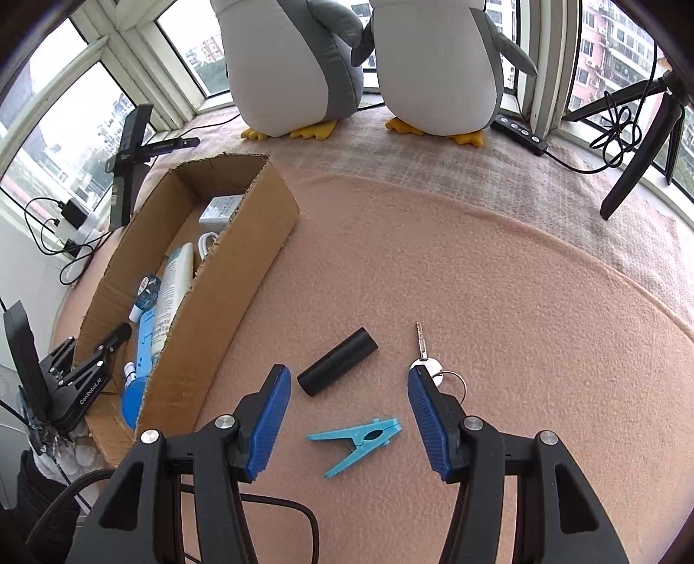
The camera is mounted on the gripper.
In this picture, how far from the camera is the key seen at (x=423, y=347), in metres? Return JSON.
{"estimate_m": 0.16}

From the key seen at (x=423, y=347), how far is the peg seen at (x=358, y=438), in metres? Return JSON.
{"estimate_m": 0.07}

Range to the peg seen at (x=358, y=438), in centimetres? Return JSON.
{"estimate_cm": 14}

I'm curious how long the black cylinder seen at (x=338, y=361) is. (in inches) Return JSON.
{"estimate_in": 2}

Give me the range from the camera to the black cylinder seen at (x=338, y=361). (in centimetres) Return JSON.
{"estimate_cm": 16}

